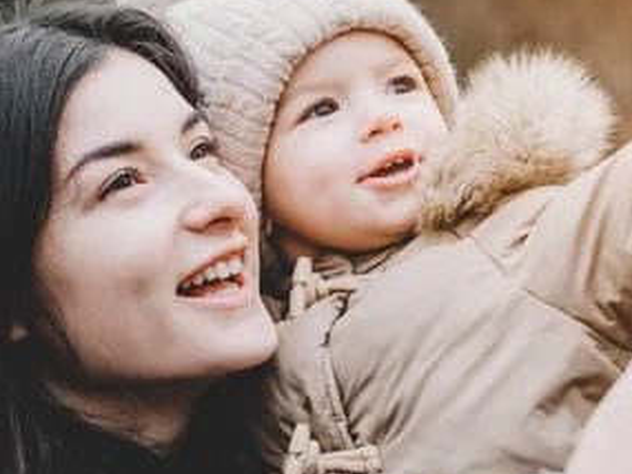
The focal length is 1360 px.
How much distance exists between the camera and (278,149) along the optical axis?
2.41 meters

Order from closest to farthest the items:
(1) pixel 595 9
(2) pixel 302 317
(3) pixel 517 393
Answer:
1. (3) pixel 517 393
2. (2) pixel 302 317
3. (1) pixel 595 9

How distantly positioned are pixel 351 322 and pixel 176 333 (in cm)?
27

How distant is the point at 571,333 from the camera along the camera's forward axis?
1823mm

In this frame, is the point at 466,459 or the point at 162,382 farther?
the point at 162,382

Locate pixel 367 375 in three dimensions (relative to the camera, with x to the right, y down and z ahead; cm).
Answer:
(8, 21, 208)

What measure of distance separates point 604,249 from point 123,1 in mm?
1391

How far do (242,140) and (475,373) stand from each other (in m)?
0.71

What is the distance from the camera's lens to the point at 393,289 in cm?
210

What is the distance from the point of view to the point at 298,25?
2.39 metres

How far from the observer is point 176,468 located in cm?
239

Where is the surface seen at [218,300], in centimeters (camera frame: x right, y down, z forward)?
(-15, 10, 215)

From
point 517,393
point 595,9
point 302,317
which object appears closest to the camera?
point 517,393

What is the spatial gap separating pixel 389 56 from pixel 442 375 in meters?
0.73

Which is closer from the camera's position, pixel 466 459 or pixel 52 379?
pixel 466 459

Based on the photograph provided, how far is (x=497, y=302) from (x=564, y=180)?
0.97ft

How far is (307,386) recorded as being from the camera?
217 centimetres

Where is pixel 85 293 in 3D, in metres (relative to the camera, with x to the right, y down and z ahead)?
(-0.36, 0.09, 2.17)

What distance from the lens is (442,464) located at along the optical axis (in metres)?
1.93

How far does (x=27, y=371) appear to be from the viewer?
2.33 meters

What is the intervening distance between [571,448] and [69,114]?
3.09 feet

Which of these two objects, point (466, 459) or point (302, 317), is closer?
point (466, 459)

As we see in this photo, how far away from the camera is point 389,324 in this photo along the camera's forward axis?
6.73 ft
